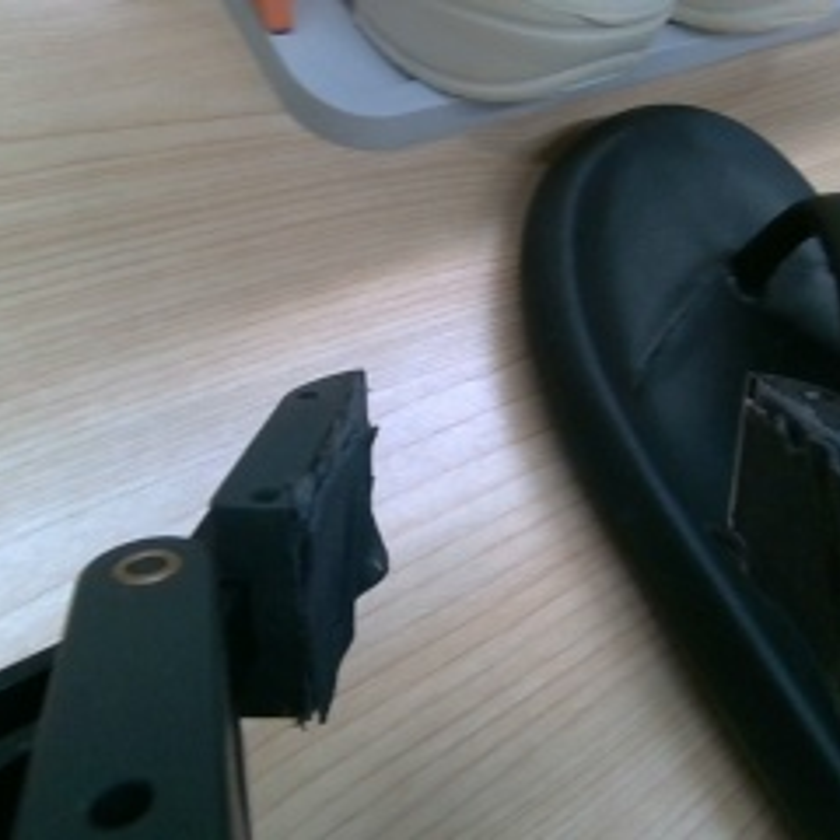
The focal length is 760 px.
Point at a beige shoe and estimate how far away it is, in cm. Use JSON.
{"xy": [498, 50], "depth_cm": 18.1}
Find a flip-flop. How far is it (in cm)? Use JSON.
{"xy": [712, 274], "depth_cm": 20.1}
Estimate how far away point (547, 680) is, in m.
0.16
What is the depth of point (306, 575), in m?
0.07
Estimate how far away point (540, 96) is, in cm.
19.5
